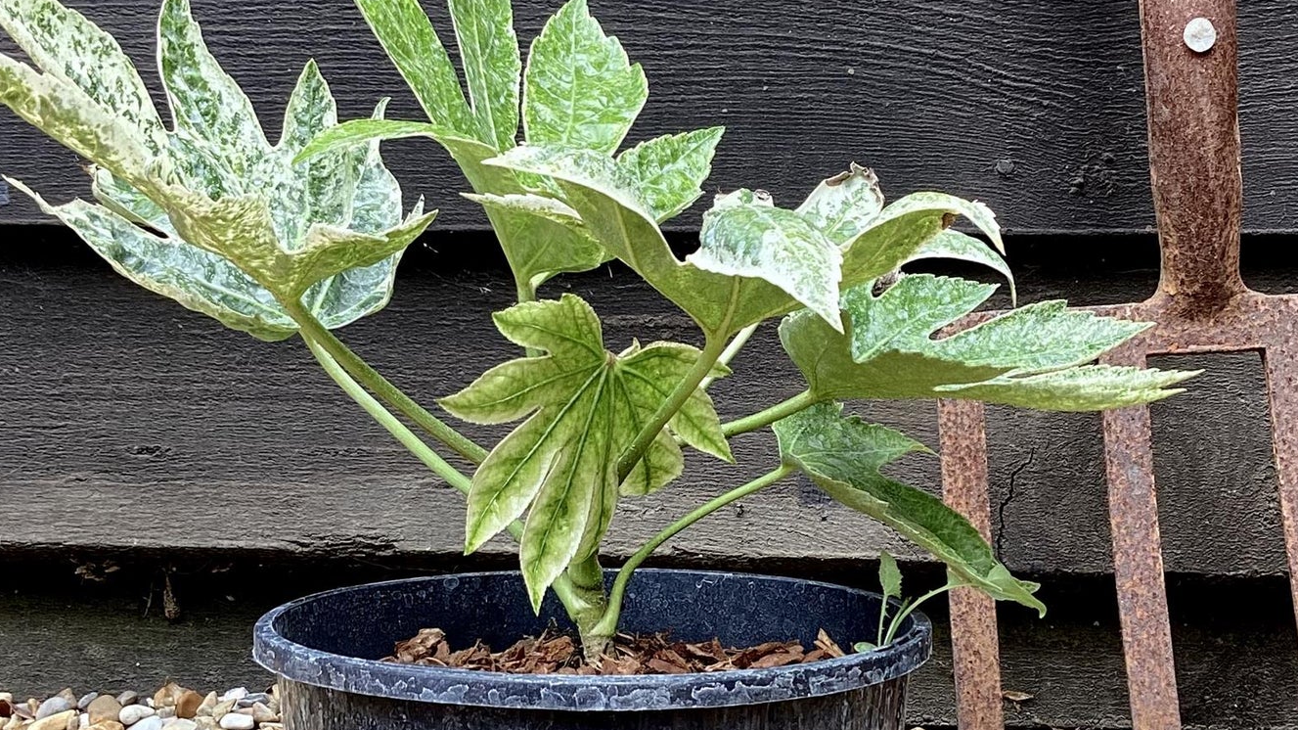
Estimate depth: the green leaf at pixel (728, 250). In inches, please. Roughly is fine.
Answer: 22
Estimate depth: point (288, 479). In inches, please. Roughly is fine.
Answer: 40
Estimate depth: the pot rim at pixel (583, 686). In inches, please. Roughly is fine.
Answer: 23
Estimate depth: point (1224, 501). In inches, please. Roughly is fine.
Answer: 39
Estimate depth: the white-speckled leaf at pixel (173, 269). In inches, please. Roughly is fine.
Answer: 26
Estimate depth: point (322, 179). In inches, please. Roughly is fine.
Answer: 27
